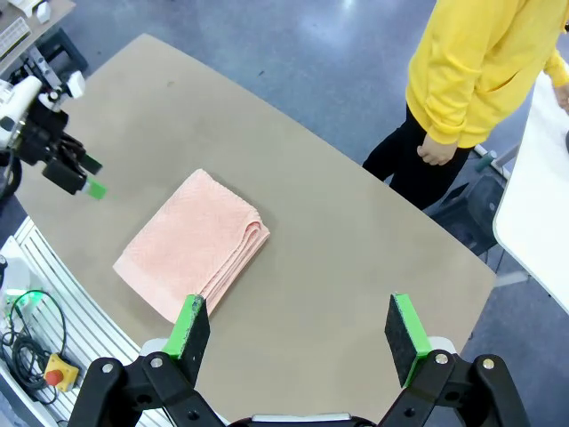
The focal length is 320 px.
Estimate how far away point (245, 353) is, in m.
0.581
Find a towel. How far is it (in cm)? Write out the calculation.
Position in the image: (194, 246)
Endpoints: (154, 215), (231, 281)
Size in the image = √((231 - 154)² + (281 - 215)²) = 101 px
Real size ≈ 19.6 cm
Distance = focal length · real size / size in the image = 320 · 19.6 / 101 = 62.1 cm
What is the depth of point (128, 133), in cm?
70.5
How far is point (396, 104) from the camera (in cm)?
185.0
